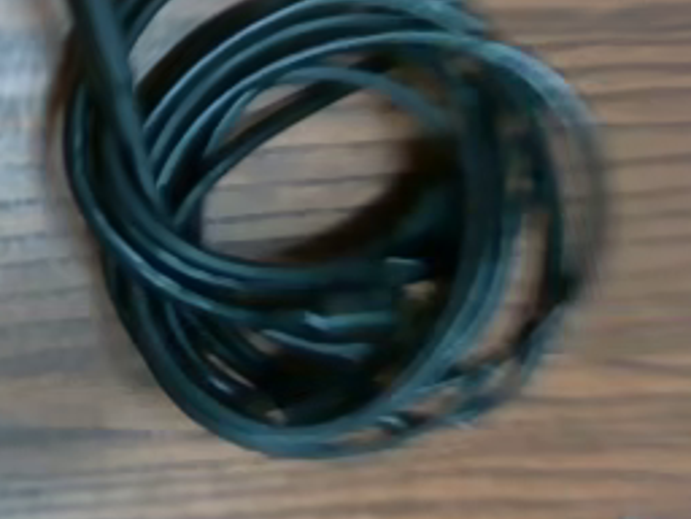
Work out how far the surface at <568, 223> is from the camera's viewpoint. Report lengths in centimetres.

25.0 cm

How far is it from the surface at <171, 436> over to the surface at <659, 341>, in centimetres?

15.5 cm

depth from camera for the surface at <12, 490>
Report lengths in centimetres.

18.6 cm

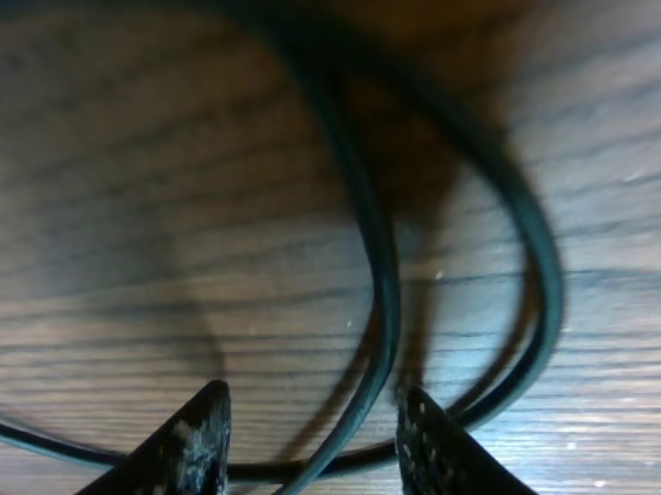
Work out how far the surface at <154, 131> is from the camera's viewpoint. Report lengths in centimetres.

6.3 cm

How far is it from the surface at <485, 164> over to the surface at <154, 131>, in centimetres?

4.7 cm

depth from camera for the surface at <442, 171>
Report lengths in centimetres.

6.3 cm

